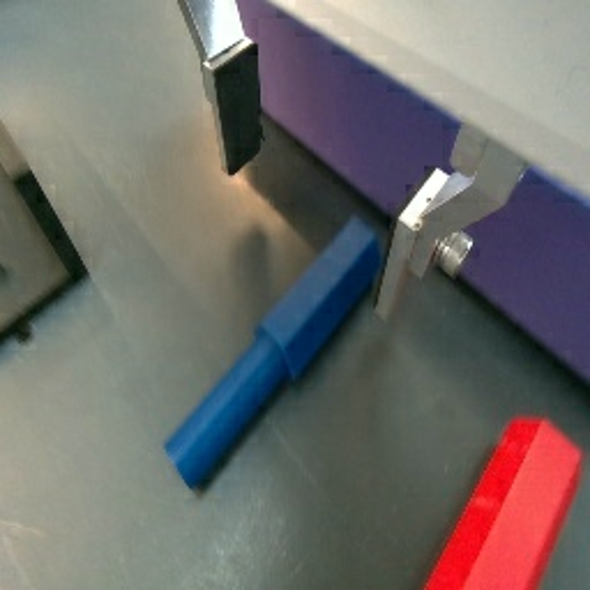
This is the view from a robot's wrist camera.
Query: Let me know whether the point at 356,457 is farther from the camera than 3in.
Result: yes
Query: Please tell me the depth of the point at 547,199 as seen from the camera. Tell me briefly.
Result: The camera is 4.6in from the point at 547,199.
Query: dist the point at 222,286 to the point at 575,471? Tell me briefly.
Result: They're about 5.3in apart.
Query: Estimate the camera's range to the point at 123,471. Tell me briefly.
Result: Roughly 5.0in.
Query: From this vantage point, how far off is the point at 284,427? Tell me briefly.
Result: 5.2in from the camera.
